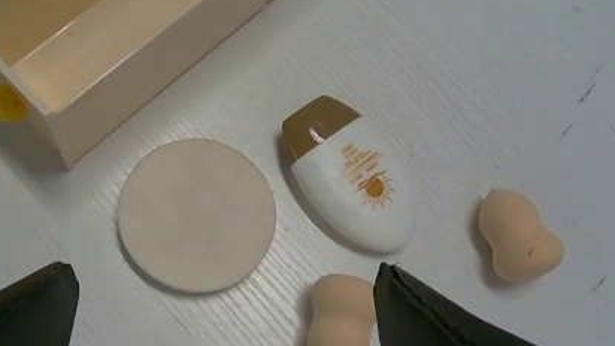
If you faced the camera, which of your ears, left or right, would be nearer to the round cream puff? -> right
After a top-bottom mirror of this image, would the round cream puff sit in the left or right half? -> left
